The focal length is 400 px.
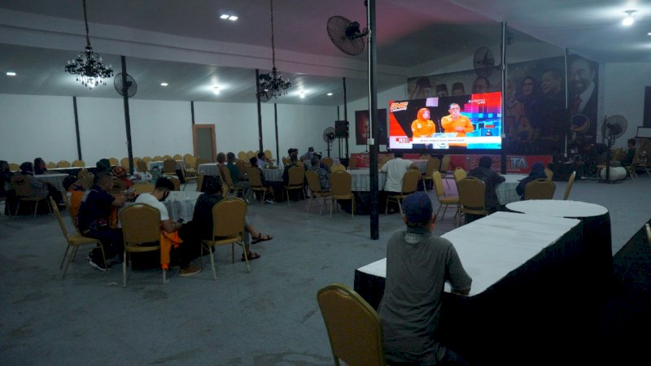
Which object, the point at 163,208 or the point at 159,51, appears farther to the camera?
the point at 159,51

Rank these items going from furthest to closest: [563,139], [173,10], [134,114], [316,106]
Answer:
[316,106]
[134,114]
[563,139]
[173,10]

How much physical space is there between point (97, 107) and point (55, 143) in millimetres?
1746

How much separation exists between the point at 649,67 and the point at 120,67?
16.2 m

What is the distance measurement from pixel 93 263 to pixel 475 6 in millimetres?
7665

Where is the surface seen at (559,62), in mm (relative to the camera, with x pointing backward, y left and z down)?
(-12336, -7205, -3721)

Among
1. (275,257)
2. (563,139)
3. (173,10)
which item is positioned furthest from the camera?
(563,139)

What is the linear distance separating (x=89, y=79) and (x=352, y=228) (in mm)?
5044

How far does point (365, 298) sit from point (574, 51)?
12796 mm

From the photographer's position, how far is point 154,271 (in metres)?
4.51

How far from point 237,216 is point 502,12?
22.6 feet

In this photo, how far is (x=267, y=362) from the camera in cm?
255

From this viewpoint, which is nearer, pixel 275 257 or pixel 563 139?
pixel 275 257

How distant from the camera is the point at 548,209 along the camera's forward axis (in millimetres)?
3523

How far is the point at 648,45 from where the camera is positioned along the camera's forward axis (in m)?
10.5

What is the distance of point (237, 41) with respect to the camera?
438 inches

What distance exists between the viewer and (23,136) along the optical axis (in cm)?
1228

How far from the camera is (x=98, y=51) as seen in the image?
8.93 metres

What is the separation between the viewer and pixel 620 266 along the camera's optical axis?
4094 mm

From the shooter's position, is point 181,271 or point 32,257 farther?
point 32,257

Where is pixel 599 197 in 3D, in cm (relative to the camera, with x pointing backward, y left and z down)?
(-840, -574, 30)

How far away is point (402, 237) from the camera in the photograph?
71.5 inches

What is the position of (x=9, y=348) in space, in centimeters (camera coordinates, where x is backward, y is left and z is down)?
(-286, 226, 118)
